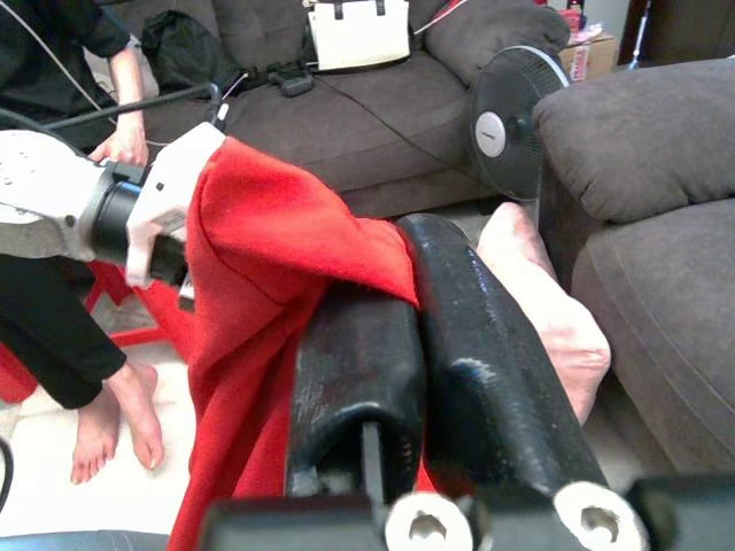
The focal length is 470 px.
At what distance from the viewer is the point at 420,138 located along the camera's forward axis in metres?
1.176

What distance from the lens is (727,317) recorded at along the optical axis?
553 millimetres

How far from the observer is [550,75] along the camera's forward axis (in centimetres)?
98.3

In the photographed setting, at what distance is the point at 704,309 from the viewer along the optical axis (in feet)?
1.894

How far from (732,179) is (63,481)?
1.278m

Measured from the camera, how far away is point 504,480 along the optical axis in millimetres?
67

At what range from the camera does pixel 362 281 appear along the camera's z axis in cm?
6.5

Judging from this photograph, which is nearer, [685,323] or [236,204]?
[236,204]

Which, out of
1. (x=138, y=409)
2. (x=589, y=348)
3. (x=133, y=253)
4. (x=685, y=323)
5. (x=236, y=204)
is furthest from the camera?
(x=138, y=409)

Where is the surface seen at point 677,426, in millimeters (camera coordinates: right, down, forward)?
(377, 189, 564)

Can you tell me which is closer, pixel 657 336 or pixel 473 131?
pixel 657 336

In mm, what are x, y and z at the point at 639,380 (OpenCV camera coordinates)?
(360, 145, 613)

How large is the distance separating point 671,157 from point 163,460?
1.037 meters

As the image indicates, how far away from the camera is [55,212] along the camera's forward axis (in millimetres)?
242

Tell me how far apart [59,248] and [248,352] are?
22.8cm

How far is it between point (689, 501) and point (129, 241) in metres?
0.254

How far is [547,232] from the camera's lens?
2.772ft
